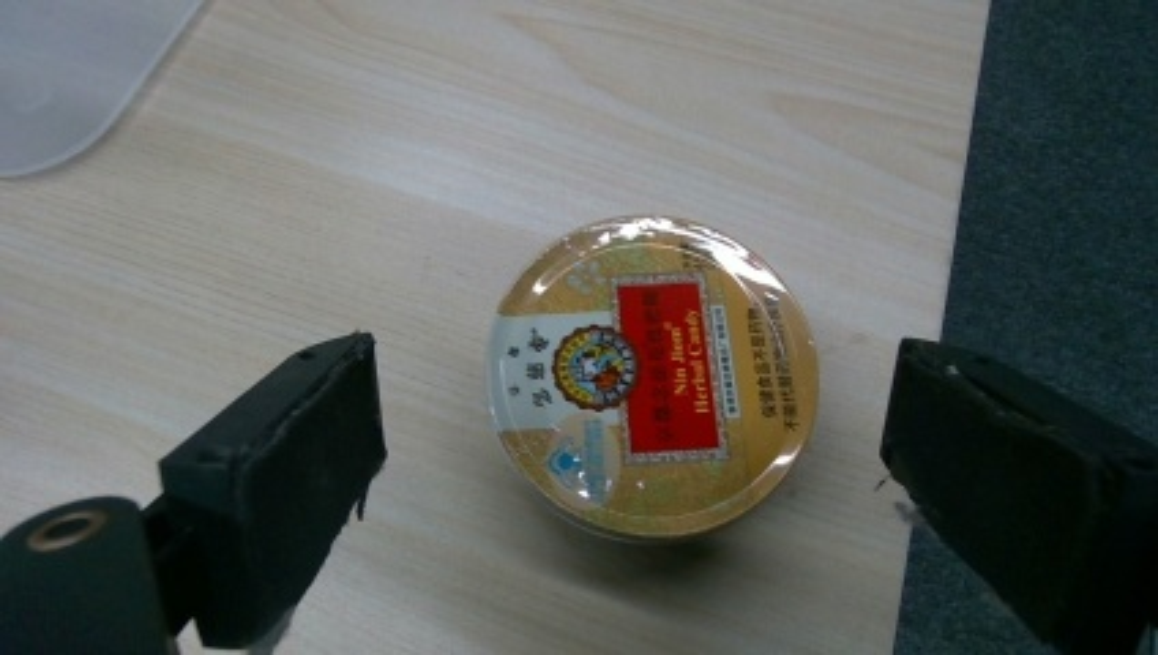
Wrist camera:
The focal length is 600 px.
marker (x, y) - No marker in view
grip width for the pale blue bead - Not in this picture
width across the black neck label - Black neck label not found
